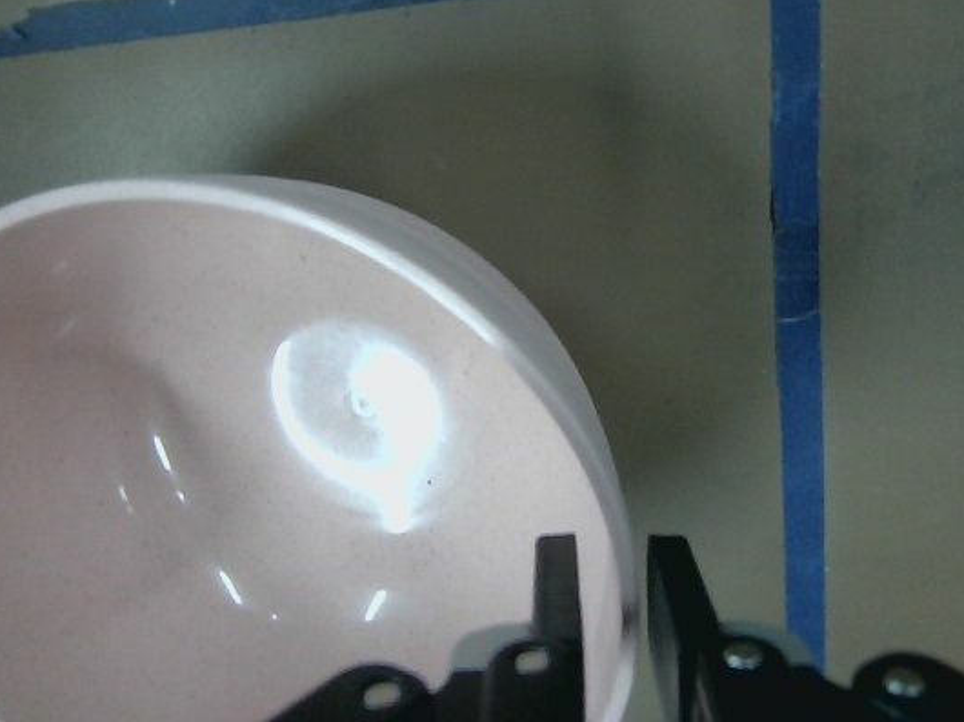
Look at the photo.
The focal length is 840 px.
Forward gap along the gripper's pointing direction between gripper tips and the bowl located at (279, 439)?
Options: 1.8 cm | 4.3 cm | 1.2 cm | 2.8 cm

4.3 cm

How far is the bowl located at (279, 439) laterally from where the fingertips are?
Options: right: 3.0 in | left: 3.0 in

left: 3.0 in

